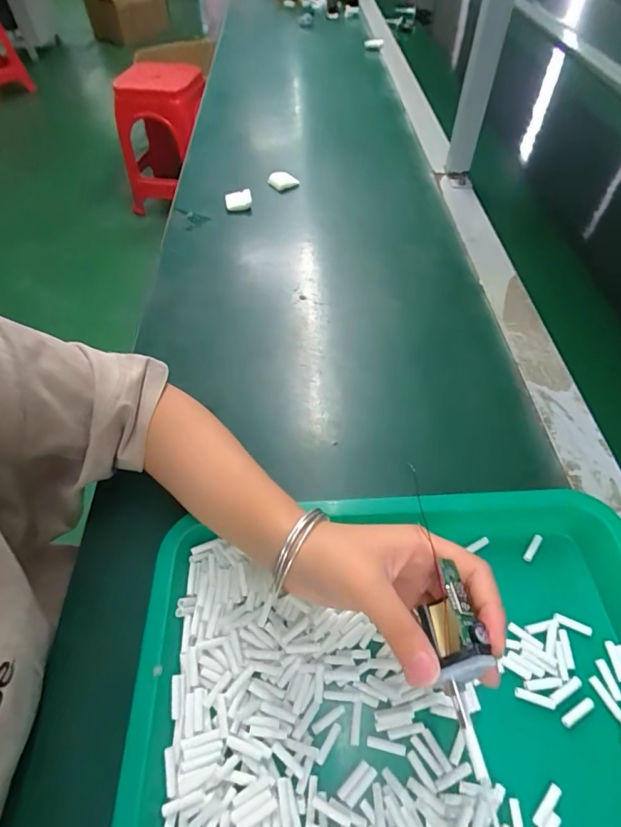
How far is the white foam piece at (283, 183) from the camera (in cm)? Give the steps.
Edges: (267, 182), (299, 182)
True size ≈ 4.8 cm
Size in pixels = 299 - 267 = 32 px
Focal length ≈ 440 px
Distance from the camera = focal length · true size / size in pixels = 440 · 4.8 / 32 = 66.0 cm
